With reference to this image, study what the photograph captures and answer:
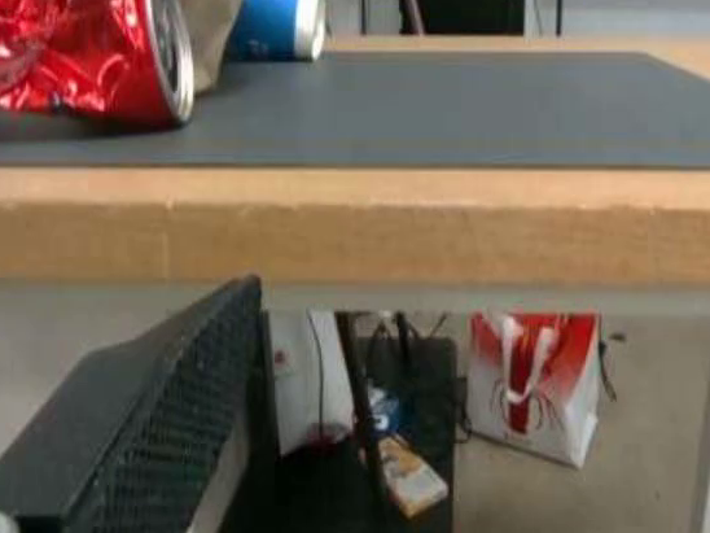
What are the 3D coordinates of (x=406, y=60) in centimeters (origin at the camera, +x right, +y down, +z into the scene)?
(4.5, -13.0, 53.3)

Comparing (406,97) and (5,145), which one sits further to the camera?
(406,97)

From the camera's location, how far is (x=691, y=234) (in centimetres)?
17.1

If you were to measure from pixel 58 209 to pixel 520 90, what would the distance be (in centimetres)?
25.1

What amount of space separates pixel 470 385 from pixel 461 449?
114 millimetres

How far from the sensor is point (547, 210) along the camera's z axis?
179mm

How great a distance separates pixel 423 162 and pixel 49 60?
0.530 ft

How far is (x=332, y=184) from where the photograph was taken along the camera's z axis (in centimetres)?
21.2

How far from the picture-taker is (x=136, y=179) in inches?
9.09

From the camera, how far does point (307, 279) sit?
19.9cm

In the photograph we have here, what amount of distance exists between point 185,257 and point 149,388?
11.9cm

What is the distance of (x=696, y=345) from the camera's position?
177.2cm

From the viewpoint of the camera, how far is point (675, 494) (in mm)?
1259

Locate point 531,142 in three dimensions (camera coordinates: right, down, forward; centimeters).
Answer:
(7.1, -3.7, 24.5)

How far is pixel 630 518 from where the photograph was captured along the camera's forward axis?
4.015 feet

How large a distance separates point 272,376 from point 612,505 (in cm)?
72.5

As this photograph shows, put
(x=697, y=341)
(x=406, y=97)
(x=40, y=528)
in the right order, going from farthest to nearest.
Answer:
(x=697, y=341)
(x=406, y=97)
(x=40, y=528)

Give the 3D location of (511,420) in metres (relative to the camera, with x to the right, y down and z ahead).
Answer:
(0.360, 0.267, 1.410)

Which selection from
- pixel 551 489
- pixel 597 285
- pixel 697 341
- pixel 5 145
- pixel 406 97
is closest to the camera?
pixel 597 285

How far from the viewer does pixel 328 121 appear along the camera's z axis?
0.30 meters

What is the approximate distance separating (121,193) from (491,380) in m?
1.29

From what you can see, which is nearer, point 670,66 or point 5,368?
point 670,66

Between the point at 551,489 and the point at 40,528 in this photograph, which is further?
the point at 551,489
